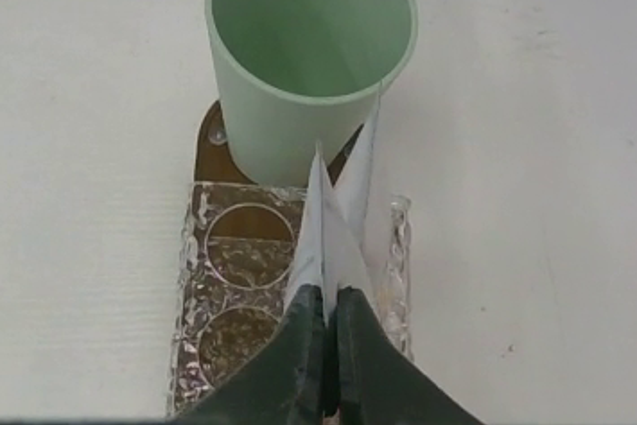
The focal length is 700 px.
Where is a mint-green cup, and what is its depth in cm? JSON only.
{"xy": [311, 11], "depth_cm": 34.2}
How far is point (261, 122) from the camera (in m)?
0.30
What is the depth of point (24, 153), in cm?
40.0
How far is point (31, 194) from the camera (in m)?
0.39
